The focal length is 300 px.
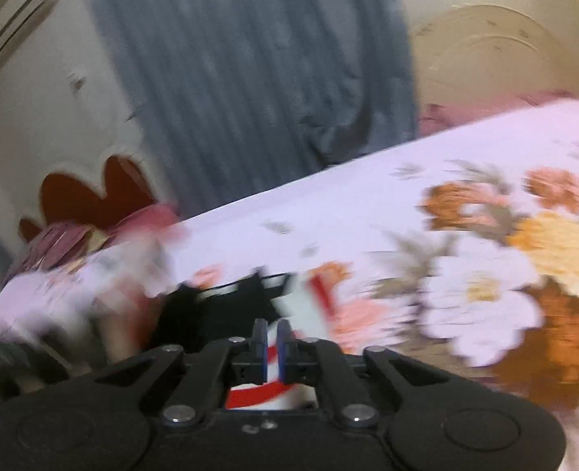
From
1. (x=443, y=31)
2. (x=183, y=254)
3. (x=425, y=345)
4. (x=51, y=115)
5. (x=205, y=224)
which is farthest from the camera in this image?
(x=51, y=115)

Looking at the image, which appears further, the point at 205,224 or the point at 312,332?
the point at 205,224

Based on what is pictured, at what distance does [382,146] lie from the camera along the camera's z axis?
4.698 feet

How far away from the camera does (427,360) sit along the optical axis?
212 mm

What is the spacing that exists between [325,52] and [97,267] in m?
1.317

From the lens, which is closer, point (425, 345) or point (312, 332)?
point (425, 345)

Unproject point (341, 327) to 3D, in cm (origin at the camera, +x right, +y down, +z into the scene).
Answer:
(4.9, 8.6, 27.3)

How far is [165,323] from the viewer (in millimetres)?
350

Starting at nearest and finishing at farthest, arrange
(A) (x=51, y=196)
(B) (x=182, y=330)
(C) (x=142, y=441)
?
(C) (x=142, y=441) → (B) (x=182, y=330) → (A) (x=51, y=196)

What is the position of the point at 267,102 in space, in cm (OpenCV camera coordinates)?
(-10.4, -67.6, 142.5)

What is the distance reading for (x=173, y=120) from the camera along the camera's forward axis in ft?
4.784

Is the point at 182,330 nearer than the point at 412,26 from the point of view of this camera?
Yes

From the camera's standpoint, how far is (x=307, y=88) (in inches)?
54.34

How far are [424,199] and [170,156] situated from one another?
1492 mm

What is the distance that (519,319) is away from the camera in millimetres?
198

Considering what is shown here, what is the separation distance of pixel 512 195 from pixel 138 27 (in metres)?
1.732

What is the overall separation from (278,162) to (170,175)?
24.42 inches

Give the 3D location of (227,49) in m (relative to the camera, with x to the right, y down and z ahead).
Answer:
(-0.292, -0.931, 1.283)

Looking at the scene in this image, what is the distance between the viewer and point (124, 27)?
1.160m

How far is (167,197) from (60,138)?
0.912 meters

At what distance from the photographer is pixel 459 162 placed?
42.8 centimetres

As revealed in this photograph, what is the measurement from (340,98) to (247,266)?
121.4cm

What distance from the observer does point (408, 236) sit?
342mm
